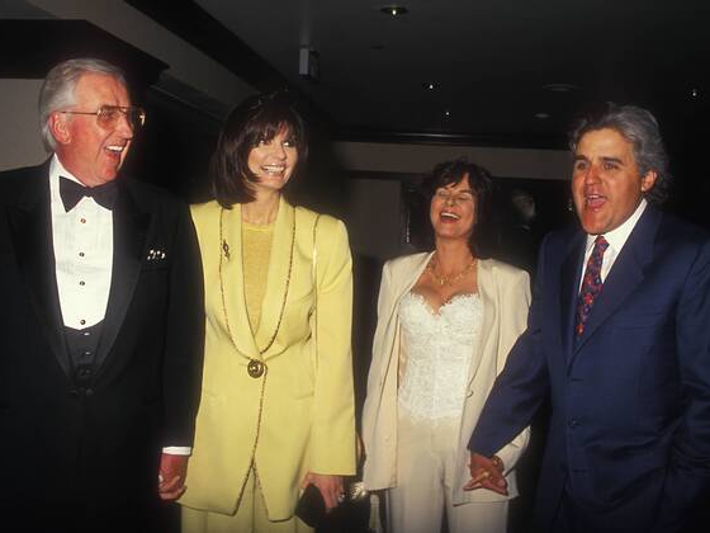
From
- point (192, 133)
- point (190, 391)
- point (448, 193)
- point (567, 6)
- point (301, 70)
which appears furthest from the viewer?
point (192, 133)

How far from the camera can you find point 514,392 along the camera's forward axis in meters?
2.37

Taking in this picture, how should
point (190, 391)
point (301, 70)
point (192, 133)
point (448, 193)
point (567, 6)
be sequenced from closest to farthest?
point (190, 391) < point (448, 193) < point (567, 6) < point (301, 70) < point (192, 133)

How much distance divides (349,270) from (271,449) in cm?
63

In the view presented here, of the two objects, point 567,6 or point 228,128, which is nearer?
point 228,128

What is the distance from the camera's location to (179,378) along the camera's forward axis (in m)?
2.02

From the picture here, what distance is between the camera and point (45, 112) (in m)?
1.90

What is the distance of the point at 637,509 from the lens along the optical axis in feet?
6.31

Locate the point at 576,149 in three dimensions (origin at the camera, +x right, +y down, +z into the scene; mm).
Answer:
(721, -382, 2157)

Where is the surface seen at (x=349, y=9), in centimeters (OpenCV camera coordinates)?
(-4, -199, 513)

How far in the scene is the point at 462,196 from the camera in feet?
9.42

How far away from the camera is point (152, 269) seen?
192 centimetres

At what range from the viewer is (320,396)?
2155 millimetres

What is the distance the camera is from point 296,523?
2183mm

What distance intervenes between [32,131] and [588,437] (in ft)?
11.7

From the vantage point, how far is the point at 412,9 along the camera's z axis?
505cm

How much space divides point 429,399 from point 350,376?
0.59 meters

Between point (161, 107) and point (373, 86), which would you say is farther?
point (373, 86)

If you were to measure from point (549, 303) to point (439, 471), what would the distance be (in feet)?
2.85

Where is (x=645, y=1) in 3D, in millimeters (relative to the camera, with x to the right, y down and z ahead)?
(2115, -1921, 4806)

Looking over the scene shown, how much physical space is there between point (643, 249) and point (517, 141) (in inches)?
367

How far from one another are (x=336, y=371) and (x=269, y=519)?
20.4 inches

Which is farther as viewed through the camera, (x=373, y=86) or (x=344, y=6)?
(x=373, y=86)
